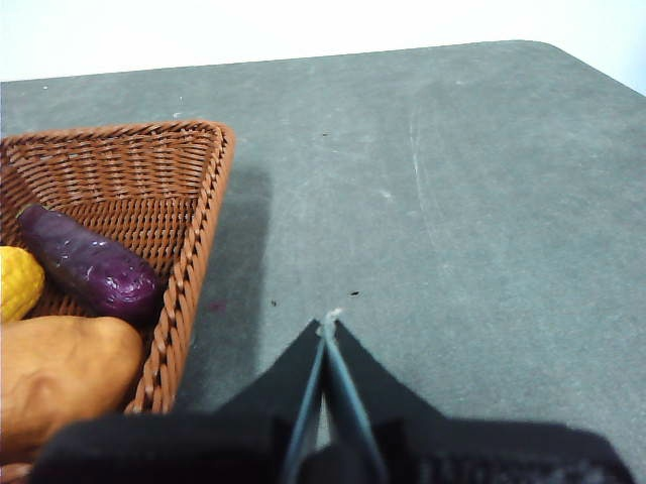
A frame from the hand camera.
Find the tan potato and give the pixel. column 56, row 374
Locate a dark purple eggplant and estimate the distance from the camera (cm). column 92, row 266, 24 centimetres
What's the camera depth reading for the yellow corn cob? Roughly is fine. 25 centimetres
